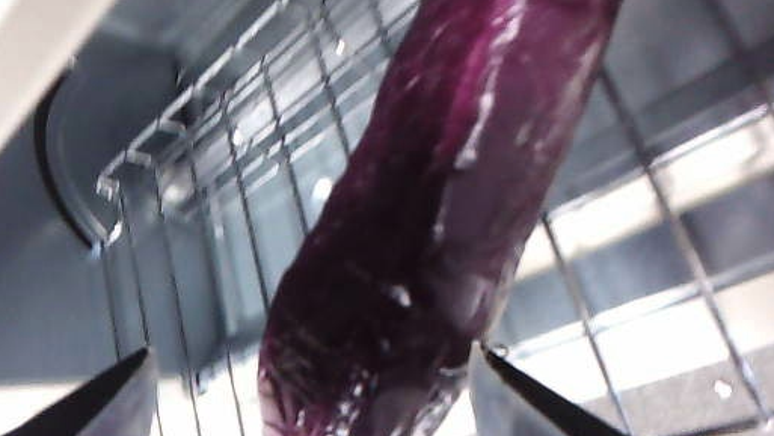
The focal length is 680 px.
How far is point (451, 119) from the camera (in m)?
0.132
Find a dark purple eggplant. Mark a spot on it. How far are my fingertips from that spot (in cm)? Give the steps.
Where the fingertips would meet: pixel (319, 364), depth ≈ 13.4 cm
Dark purple eggplant: pixel (457, 175), depth ≈ 13.1 cm
Forward = object depth - fingertip depth = 13.1 - 13.4 = -0.3 cm
Right of the fingertips ≈ 2.7 cm
Down from the fingertips ≈ -3.7 cm
Total distance = sqrt(forward^2 + right^2 + down^2) = sqrt((-0.3)^2 + 2.7^2 + (-3.7)^2) = 4.6 cm
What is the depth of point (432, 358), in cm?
13.2
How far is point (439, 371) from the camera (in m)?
0.134
